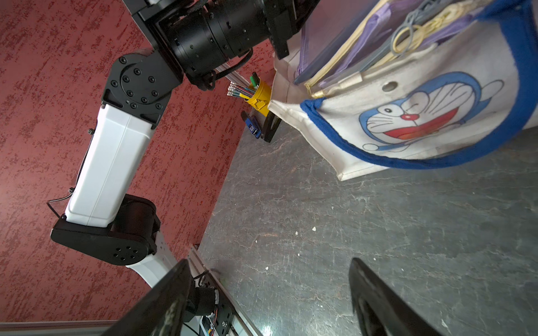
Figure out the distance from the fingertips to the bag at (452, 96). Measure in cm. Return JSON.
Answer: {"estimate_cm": 24.6}
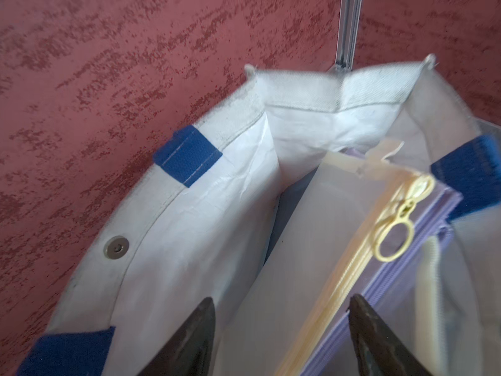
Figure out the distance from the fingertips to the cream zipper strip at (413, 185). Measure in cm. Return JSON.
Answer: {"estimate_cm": 8.3}
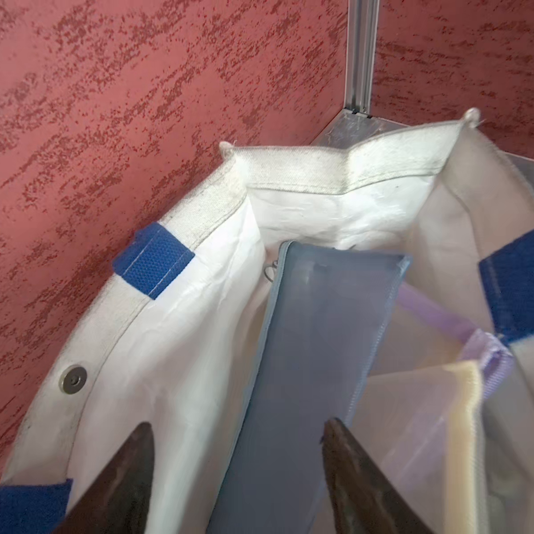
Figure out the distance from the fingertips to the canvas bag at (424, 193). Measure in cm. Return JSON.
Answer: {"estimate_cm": 16.9}
